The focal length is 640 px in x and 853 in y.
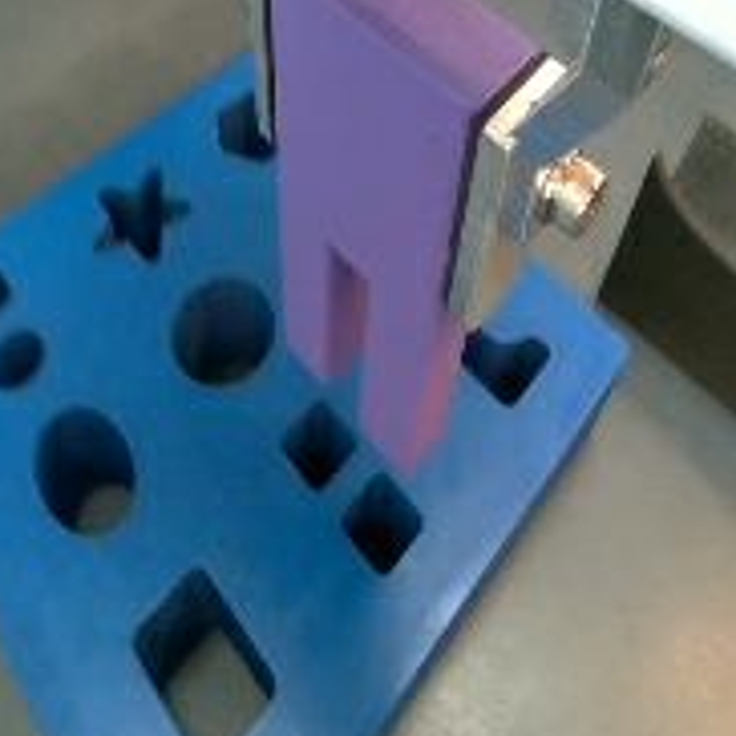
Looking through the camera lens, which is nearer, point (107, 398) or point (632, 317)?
point (107, 398)

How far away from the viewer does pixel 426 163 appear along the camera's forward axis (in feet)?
0.404

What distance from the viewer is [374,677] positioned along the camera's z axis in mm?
204

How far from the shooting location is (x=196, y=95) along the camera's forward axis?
12.64 inches

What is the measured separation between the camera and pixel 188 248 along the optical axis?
0.901 ft

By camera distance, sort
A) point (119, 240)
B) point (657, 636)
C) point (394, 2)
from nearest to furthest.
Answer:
point (394, 2)
point (657, 636)
point (119, 240)

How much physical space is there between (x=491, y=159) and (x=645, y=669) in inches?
8.18

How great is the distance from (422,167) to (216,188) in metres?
0.190

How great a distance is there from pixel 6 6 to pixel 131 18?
0.069 meters

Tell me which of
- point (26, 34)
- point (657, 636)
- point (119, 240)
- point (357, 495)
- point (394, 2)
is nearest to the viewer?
point (394, 2)

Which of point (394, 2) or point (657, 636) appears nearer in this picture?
point (394, 2)

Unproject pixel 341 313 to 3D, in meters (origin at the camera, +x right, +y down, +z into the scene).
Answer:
(-0.008, -0.012, 0.187)

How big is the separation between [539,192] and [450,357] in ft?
0.179

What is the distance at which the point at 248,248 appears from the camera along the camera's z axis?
0.277 metres

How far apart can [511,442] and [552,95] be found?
6.00 inches

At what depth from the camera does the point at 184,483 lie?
0.227 meters

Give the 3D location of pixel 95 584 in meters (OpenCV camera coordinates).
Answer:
(-0.091, 0.054, 0.209)

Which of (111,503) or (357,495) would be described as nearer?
(357,495)

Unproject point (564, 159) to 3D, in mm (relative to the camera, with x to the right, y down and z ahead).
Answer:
(36, -29, 117)

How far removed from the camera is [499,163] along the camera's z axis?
111 millimetres

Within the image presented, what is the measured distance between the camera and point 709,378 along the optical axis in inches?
12.40

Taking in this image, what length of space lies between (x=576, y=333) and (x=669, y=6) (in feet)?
0.673

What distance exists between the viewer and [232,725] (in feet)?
0.790
